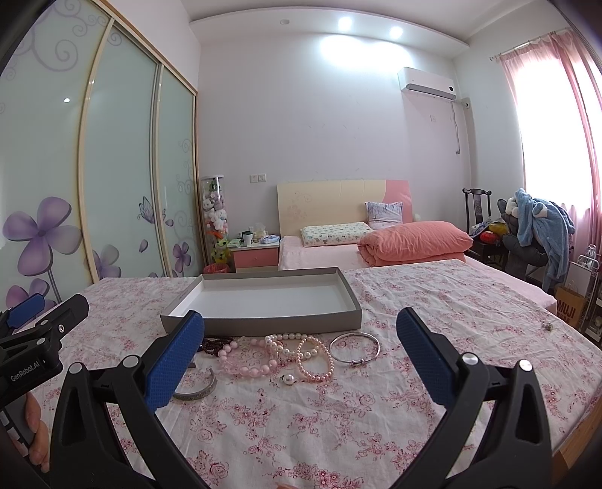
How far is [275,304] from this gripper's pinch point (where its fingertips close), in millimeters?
313

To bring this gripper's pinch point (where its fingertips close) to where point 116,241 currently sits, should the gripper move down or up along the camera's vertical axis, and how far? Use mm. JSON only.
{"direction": "up", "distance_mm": 53}

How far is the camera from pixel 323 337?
0.321m

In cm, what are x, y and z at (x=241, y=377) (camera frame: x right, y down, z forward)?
(-7.1, 16.2, 24.2)

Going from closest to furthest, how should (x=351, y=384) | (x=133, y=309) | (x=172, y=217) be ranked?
(x=351, y=384)
(x=133, y=309)
(x=172, y=217)

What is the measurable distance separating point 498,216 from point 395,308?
2.820 metres

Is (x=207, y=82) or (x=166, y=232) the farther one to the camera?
(x=207, y=82)

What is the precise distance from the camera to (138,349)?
0.271m

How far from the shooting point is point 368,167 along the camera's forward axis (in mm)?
2405

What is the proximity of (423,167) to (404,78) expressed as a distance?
1.151m

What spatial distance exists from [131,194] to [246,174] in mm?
1333

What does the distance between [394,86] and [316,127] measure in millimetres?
1187

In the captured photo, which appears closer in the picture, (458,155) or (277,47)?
(277,47)

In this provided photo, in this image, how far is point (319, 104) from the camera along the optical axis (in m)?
2.230

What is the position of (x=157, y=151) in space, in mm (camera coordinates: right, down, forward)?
(-1109, -719, 1452)

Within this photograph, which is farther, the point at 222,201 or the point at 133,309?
the point at 222,201

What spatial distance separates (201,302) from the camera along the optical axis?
44.1 cm

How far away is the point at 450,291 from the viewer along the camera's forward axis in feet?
1.331

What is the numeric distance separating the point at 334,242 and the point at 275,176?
3.193 feet

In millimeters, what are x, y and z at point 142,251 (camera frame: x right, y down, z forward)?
(-1096, 47, 1348)

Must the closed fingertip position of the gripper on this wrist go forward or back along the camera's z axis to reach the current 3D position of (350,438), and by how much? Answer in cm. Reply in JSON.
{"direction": "forward", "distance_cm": 2.2}

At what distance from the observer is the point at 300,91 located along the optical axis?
218.7 centimetres

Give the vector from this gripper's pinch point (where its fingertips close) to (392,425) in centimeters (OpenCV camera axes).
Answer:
(8.5, 13.4, 2.7)

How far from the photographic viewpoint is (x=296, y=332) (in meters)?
0.326

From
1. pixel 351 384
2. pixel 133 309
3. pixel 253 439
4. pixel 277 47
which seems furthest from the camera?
pixel 277 47

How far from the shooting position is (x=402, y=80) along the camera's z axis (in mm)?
2122

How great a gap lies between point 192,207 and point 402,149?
2.432 m
